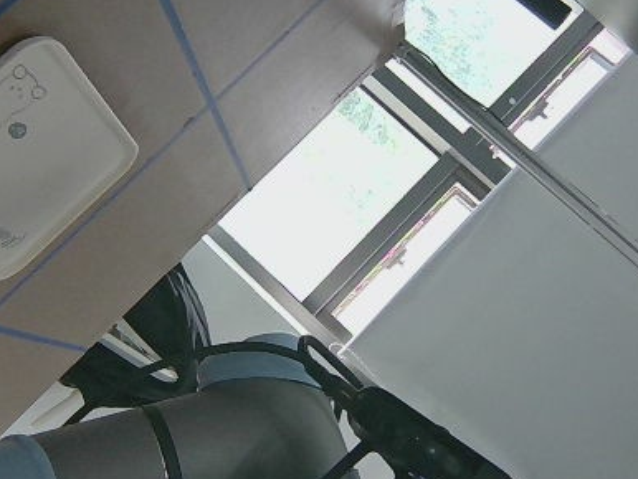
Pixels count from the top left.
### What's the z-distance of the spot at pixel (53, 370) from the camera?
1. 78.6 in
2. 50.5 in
2

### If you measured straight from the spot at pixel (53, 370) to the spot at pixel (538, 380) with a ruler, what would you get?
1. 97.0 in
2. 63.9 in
2

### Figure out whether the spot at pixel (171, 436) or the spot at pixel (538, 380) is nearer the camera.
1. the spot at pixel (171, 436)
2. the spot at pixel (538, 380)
1

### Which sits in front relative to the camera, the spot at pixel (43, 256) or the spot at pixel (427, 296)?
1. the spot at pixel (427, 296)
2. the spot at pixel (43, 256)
2

